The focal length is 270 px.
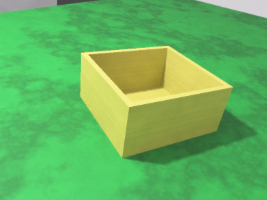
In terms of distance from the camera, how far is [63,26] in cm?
78.1

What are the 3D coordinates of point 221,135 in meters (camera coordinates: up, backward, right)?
(-0.056, -0.419, 0.140)

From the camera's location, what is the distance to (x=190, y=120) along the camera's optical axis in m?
0.38

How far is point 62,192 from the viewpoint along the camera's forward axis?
0.951ft

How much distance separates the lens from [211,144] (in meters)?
0.40

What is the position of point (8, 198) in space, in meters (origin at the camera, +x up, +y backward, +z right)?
(-0.104, -0.275, -0.132)

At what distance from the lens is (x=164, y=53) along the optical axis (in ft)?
1.63

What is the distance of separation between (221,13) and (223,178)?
103.9 cm

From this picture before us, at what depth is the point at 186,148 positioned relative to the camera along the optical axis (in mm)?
381

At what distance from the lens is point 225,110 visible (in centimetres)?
48.6

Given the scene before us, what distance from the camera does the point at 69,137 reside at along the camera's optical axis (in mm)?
370

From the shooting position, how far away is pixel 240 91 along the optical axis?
56.1 cm

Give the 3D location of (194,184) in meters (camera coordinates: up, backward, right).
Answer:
(-0.104, -0.324, 0.075)

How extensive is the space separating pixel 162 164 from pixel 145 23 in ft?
2.18

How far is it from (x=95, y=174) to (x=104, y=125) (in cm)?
8.4

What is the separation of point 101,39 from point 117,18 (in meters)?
0.23

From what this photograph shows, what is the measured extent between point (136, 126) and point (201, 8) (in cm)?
108.5
